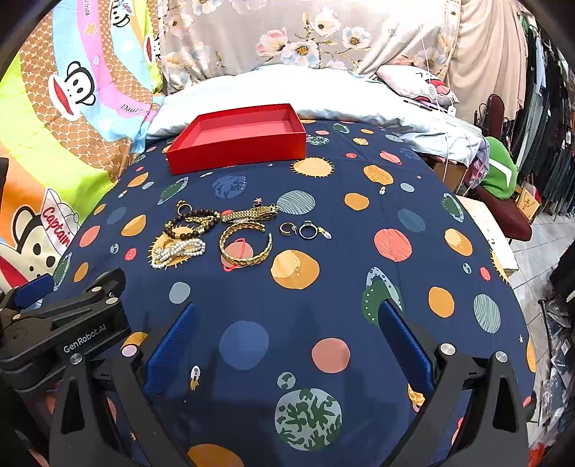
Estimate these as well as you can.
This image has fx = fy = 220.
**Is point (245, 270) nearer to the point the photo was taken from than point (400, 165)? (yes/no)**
Yes.

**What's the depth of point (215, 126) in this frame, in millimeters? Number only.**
500

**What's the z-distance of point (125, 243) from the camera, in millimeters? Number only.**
242

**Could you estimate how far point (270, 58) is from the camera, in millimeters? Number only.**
941

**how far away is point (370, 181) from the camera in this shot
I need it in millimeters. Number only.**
318

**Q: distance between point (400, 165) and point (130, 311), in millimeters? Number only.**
465

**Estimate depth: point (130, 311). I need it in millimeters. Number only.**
180

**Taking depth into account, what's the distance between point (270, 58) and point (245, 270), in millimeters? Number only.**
1294

